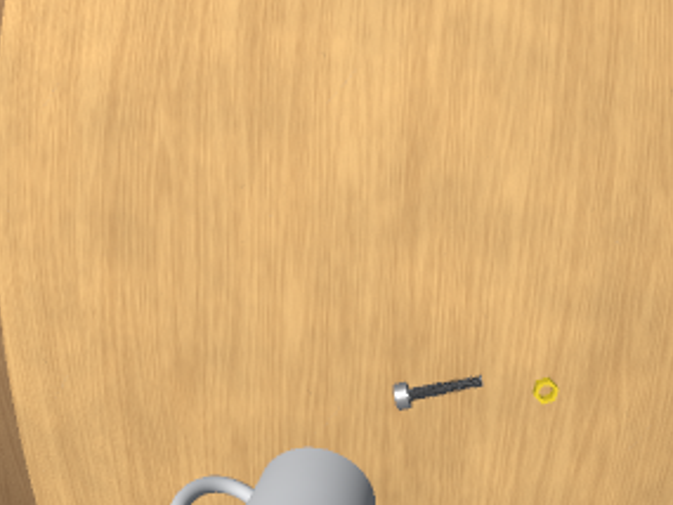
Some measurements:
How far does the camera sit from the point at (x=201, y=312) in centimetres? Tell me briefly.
Approximately 32.5cm.

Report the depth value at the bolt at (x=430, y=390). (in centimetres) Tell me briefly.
Looks like 29.8cm.

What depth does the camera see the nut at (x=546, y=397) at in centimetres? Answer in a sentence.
It's 29.3cm away.

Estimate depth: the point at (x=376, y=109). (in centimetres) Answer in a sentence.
The point at (x=376, y=109) sits about 29.1cm away.

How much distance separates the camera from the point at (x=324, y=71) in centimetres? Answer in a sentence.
I'd say 29.3cm.

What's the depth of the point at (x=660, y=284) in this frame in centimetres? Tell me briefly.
Roughly 27.7cm from the viewpoint.

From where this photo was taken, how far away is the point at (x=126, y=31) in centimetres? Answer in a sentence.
It's roughly 30.9cm from the lens.

